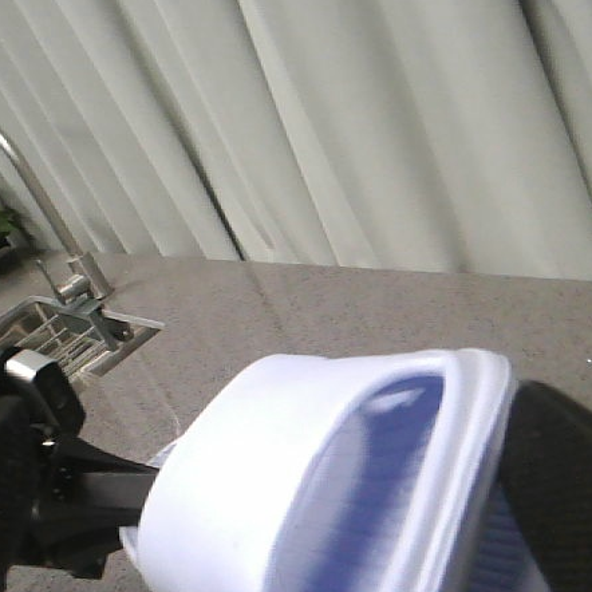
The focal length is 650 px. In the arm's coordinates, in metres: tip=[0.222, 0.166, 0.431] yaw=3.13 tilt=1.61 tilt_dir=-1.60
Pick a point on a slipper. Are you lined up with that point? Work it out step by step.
Slipper: at (239, 513)
Spot straight below the gripper: (319, 531)
Offset right in the image ≈ -0.016 m
Offset up in the image ≈ 0.012 m
Image right, in the arm's axes = (cos(yaw), sin(yaw)) = (cos(3.13), sin(3.13)) = (-1.000, 0.012)
Image up, in the arm's axes = (-sin(yaw), cos(yaw)) = (-0.012, -1.000)
Move = offset right * image right + offset up * image up = -0.016 * (-1.000, 0.012) + 0.012 * (-0.012, -1.000) = (0.016, -0.012) m
Goal = tip + move = (0.222, 0.166) + (0.016, -0.012) = (0.238, 0.154) m
Length of the move = sqrt(0.016^2 + (-0.012)^2) = 0.02000 m
Lined up (within 0.02 m)? 0.02000 >= 0.02, so no
